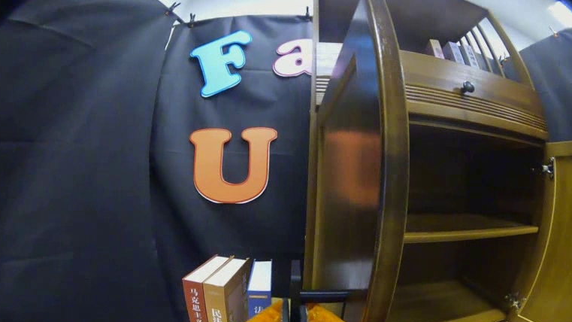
Not the pixel distance, the real one: how far is the surface at <98, 123> from the surface at <420, 270>?
Answer:
About 109.6 centimeters
From the viewpoint of this shot, is the surface at <420, 270> under 24 centimeters away? Answer yes or no.
Answer:
No
Where along the depth axis is the surface at <186, 180>, counting from the camera?
Answer:
About 79.2 centimeters
How far apart are the surface at <239, 190> and the surface at <237, 222> in real space, point to point?
Answer:
About 12.3 centimeters
what is distance of the surface at <242, 223> to the camera
Answer:
About 78.1 centimeters
Looking at this photo, what's the depth of the surface at <239, 190>?
Answer:
About 79.3 centimeters
